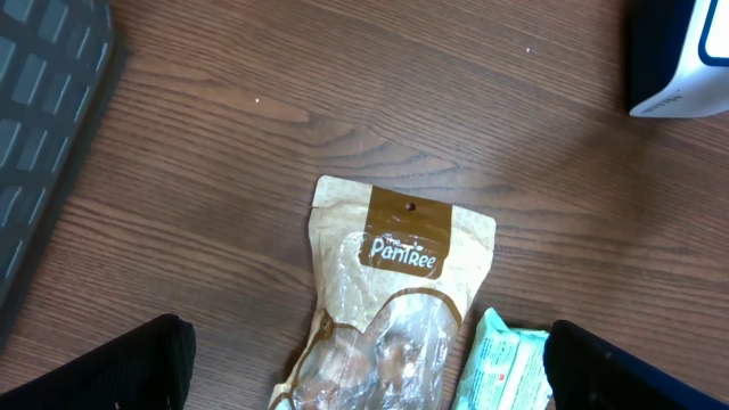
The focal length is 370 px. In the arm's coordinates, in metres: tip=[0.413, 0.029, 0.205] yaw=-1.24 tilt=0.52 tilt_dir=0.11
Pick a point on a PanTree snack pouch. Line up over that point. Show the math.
PanTree snack pouch: at (398, 284)
Going straight down, the gripper lands at: (334, 263)
Offset right in the image ~ 0.048 m
Offset up in the image ~ -0.017 m
Image right, in the arm's axes = (cos(yaw), sin(yaw)) = (cos(-1.24), sin(-1.24)) = (0.325, -0.946)
Image up, in the arm's axes = (-sin(yaw), cos(yaw)) = (0.946, 0.325)
Move = offset right * image right + offset up * image up = 0.048 * (0.325, -0.946) + (-0.017) * (0.946, 0.325) = (0.000, -0.051) m
Goal = tip + move = (0.413, 0.029) + (0.000, -0.051) = (0.413, -0.022) m
Distance to move = sqrt(0.000**2 + (-0.051)**2) = 0.051 m
Lined up to begin with (within 0.02 m)? 0.051 >= 0.02, so no
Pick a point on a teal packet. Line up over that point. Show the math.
Teal packet: at (508, 363)
Going straight down, the gripper lands at: (334, 263)
Offset right in the image ~ 0.136 m
Offset up in the image ~ -0.079 m
Image right, in the arm's axes = (cos(yaw), sin(yaw)) = (cos(-1.24), sin(-1.24)) = (0.325, -0.946)
Image up, in the arm's axes = (-sin(yaw), cos(yaw)) = (0.946, 0.325)
Move = offset right * image right + offset up * image up = 0.136 * (0.325, -0.946) + (-0.079) * (0.946, 0.325) = (-0.031, -0.154) m
Goal = tip + move = (0.413, 0.029) + (-0.031, -0.154) = (0.382, -0.125) m
Distance to move = sqrt((-0.031)**2 + (-0.154)**2) = 0.157 m
Lined up to begin with (within 0.02 m)? 0.157 >= 0.02, so no
